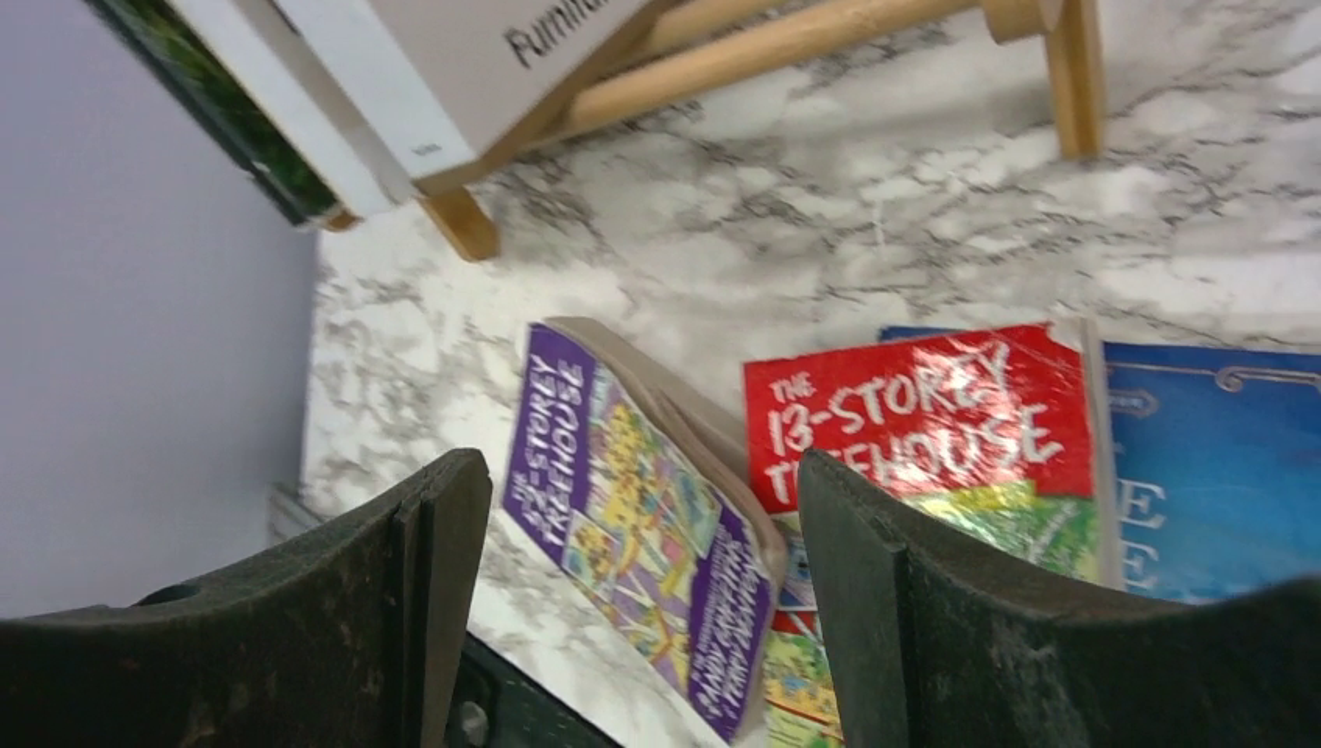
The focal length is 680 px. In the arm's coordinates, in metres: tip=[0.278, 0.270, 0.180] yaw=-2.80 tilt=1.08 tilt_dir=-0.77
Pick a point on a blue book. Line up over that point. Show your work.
Blue book: pixel (1212, 409)
Going straight down, the gripper lands at: (869, 439)
Offset right in the picture ≈ 0.098 m
Offset up in the picture ≈ 0.010 m
Picture right, in the arm's axes = (cos(yaw), sin(yaw)) = (cos(-2.80), sin(-2.80)) = (-0.942, -0.335)
Picture up, in the arm's axes = (-sin(yaw), cos(yaw)) = (0.335, -0.942)
Move = offset right × picture right + offset up × picture up = 0.098 × (-0.942, -0.335) + 0.010 × (0.335, -0.942) = (-0.089, -0.042) m
New position = tip + move = (0.278, 0.270) + (-0.089, -0.042) = (0.189, 0.228) m
Length of the move = √((-0.089)² + (-0.042)²) = 0.098 m
Lined up to begin with (within 0.02 m)? 0.098 ≥ 0.02, so no
